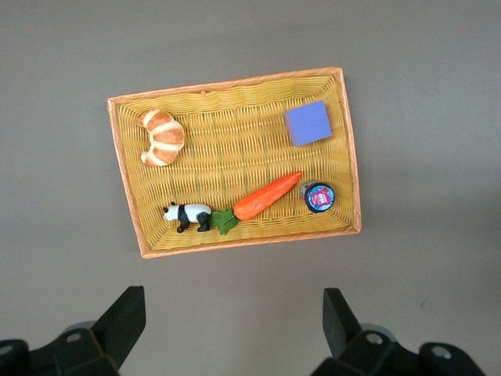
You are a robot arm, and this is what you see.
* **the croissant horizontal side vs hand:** Left
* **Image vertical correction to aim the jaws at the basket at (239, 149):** Up
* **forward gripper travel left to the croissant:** 37.0 cm
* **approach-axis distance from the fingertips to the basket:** 41.8 cm
